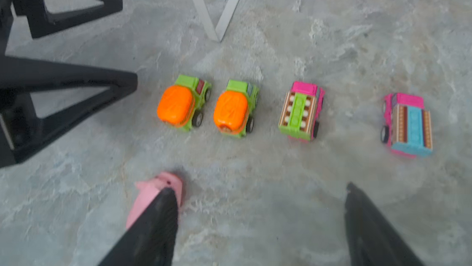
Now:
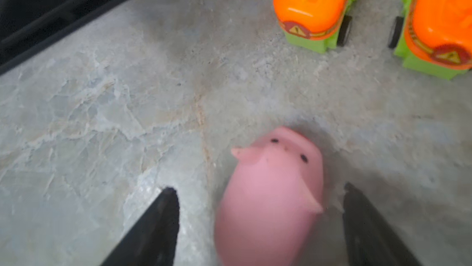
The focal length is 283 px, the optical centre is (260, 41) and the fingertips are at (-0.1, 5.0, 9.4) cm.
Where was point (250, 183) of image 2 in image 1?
[141, 199]
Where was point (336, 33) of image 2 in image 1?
[189, 122]
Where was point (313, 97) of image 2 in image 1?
[183, 155]
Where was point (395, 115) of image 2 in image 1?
[220, 158]
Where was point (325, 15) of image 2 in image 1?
[177, 116]
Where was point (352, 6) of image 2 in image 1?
[202, 106]
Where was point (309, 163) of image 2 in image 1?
[171, 184]
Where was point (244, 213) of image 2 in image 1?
[136, 214]
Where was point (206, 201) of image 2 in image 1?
[124, 218]
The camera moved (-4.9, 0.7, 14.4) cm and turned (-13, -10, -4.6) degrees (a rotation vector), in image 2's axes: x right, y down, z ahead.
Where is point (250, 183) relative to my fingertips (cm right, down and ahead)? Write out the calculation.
Match in image 1: (141, 199)
Lens distortion: small, but non-square pixels can throw off triangulation
Depth by eye ≈ 9.2 cm
Right of the camera ≈ -0.3 cm
Down from the camera ≈ 4.3 cm
From the fingertips = (right, down, depth) - fingertips = (-0.3, 4.3, 9.2) - (-0.1, 5.0, 9.4) = (-0.2, -0.7, -0.2) cm
Between the fingers? yes
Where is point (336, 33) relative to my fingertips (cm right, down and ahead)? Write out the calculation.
Match in image 1: (189, 122)
Lens distortion: small
With the camera's turn undone = (189, 122) rotated by (13, 10, 4.6) degrees = (238, 51)
Disparity in x = 238 - 336 = -98 px
Pixels from centre = 238 - 260 = -22 px
Depth = (focal length * move right - pixels from centre * move ahead) / disparity = (283 * (-4.9) - (-22) * 14.4) / (-98) = (-1386.7 - (-316.8)) / (-98) = -1069.9 / (-98) = 10.9 cm
Right of the camera = (x - centre x) * depth / focal length = (336 - 260) * 10.9 / 283 = 2.9 cm
Down from the camera = (y - centre y) * depth / focal length = (33 - 41) * 10.9 / 283 = -0.3 cm
From the fingertips = (right, down, depth) - fingertips = (2.9, -0.3, 10.9) - (-0.1, 5.0, 9.4) = (3.0, -5.3, 1.5) cm
Between the fingers? no
